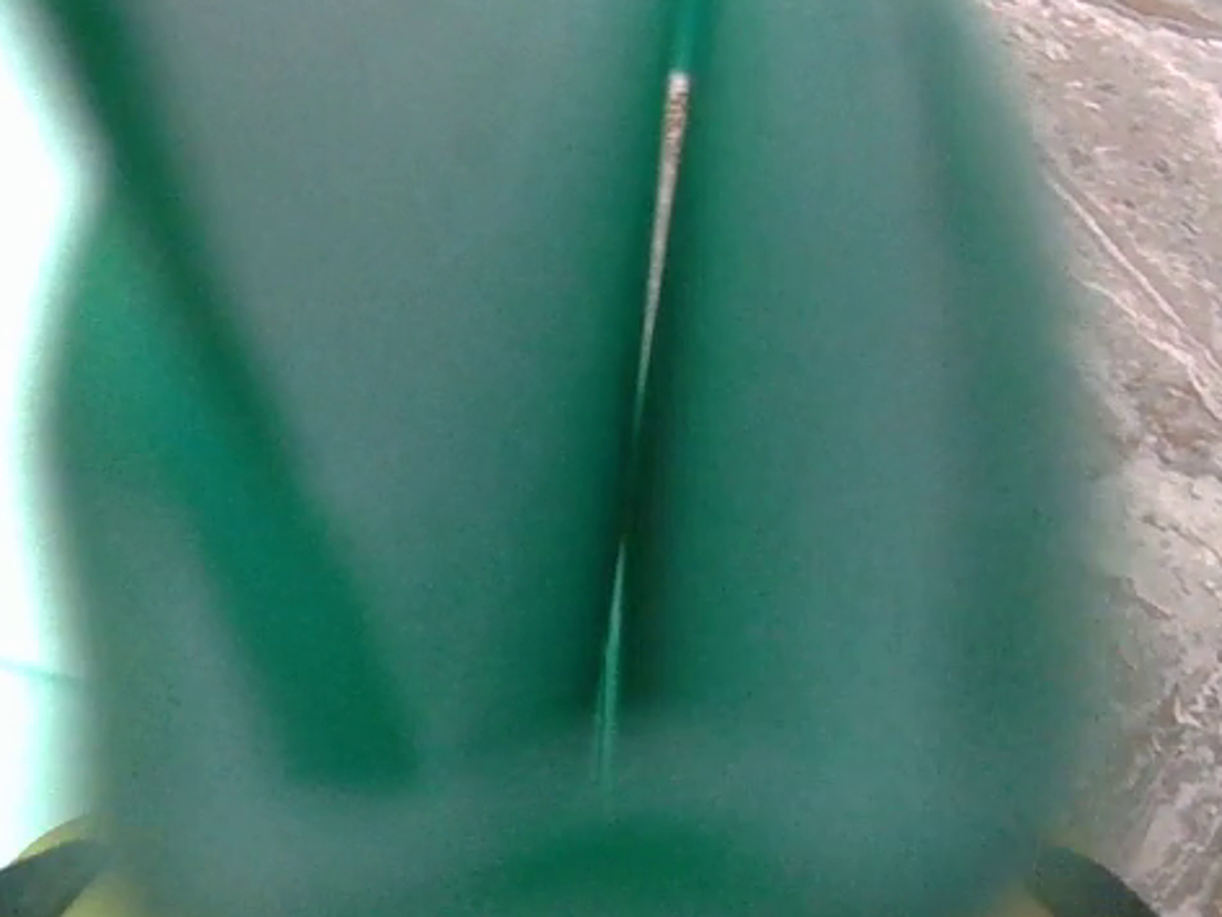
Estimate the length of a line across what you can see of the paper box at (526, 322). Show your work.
True size ≈ 20.5 cm
Edge pixels: (48, 414), (1040, 224)
Size in pixels = √((1040 − 48)² + (414 − 224)²) = 1010 px
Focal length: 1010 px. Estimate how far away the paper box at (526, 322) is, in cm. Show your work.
Depth = focal length × true size / size in pixels = 1010 × 20.5 / 1010 = 20.5 cm
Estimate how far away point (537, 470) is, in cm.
18.8
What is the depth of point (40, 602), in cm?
16.3
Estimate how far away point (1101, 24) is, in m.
0.242
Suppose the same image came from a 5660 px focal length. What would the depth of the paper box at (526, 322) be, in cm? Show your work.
Depth = focal length × true size / size in pixels = 5660 × 20.5 / 1010 = 114.9 cm
